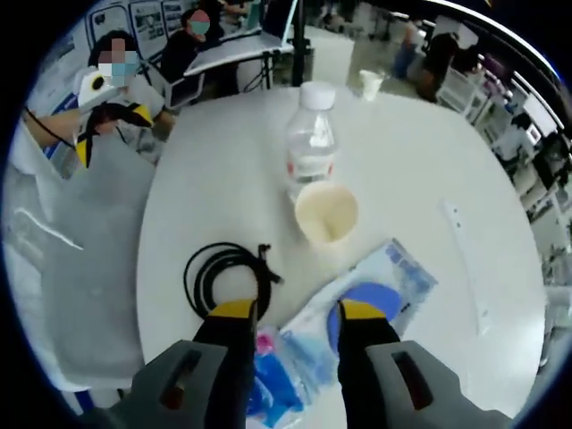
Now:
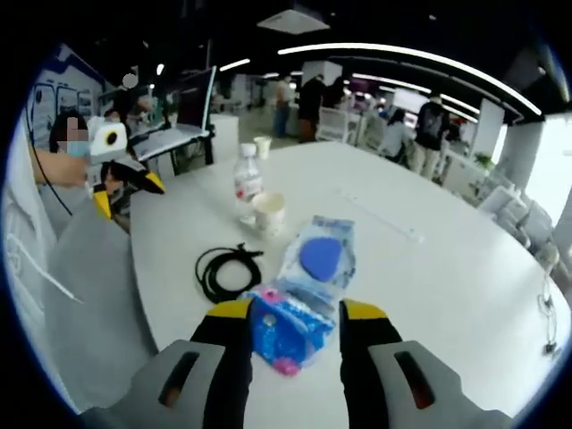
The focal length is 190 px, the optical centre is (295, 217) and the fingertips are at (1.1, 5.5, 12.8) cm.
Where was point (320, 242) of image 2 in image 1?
[376, 291]
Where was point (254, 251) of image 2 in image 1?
[273, 273]
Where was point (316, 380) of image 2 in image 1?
out of view
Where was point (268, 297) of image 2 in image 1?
[261, 341]
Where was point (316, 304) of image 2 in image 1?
[312, 383]
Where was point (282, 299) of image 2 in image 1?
[274, 356]
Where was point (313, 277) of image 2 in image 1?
[329, 344]
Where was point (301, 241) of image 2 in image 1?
[350, 281]
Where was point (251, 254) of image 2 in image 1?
[268, 273]
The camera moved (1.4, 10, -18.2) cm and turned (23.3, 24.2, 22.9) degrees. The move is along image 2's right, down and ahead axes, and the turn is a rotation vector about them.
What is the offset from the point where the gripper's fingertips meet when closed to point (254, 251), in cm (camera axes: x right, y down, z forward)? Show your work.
In image 1: (273, 273)
Lens distortion: small
Corrected for the turn = (273, 273) rotated by (-23.3, -24.2, -22.9) degrees = (220, 418)
Shift in y = 418 - 251 = 167 px
Pixels from centre = 418 - 217 = 201 px
Depth = (focal length * move down - pixels from centre * move ahead) / shift = (190 * 10 - 201 * (-18.2)) / 167 = (1900 - (-3658.2)) / 167 = 5558.2 / 167 = 33.3 cm
Right of the camera: about -7.4 cm
Down from the camera: about 6.1 cm
From the fingertips = (right, down, depth) - fingertips = (-7.4, 6.1, 33.3) - (1.1, 5.5, 12.8) = (-8.5, 0.6, 20.5) cm
Is that point where the fingertips would close? no
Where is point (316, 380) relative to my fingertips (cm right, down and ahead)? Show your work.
In image 1: out of view, so can't triangulate
Depth by eye: about 18.1 cm
Right of the camera: about 2.8 cm
Down from the camera: about 21.5 cm
From the fingertips = (right, down, depth) - fingertips = (2.8, 21.5, 18.1) - (1.1, 5.5, 12.8) = (1.7, 16.0, 5.3) cm
Is that point where the fingertips would close? no
